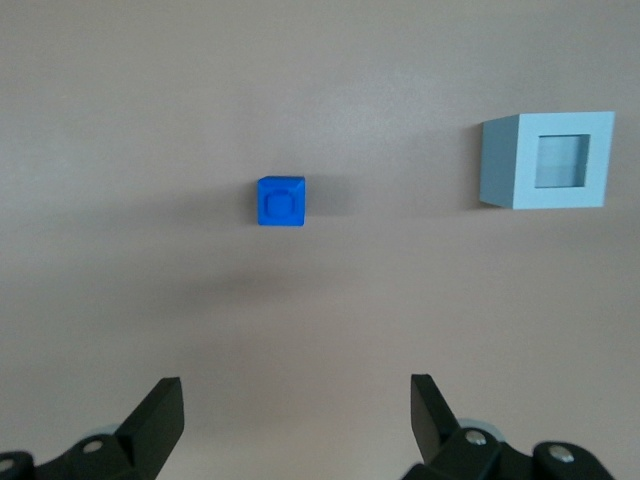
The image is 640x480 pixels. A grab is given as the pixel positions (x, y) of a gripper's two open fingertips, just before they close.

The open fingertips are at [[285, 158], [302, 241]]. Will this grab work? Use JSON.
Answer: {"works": true}

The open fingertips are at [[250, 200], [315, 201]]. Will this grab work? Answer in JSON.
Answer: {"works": true}

